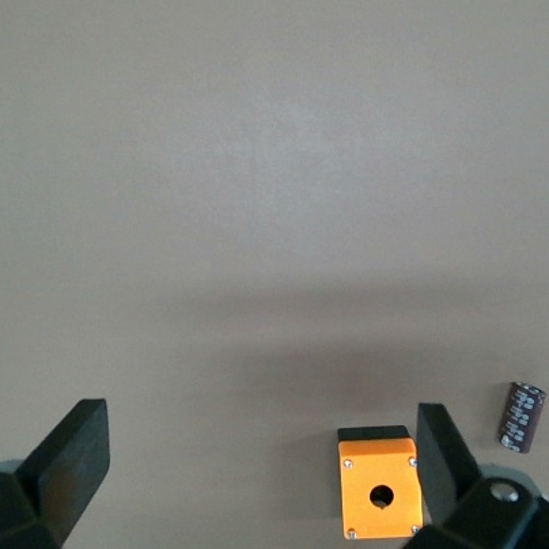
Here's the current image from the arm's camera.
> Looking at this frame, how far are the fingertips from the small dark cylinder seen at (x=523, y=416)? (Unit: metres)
Roughly 0.428 metres.
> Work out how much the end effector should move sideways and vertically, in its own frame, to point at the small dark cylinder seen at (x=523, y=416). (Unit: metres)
Right 0.228 metres, down 0.164 metres.
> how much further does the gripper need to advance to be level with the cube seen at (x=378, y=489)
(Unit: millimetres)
Roughly 305 millimetres.
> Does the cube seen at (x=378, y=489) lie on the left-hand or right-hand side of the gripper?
Right.
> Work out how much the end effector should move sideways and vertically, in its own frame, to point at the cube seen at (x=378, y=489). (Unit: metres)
Right 0.086 metres, down 0.228 metres.
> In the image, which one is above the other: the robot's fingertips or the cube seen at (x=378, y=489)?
The robot's fingertips.
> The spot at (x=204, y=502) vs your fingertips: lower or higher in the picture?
Lower.
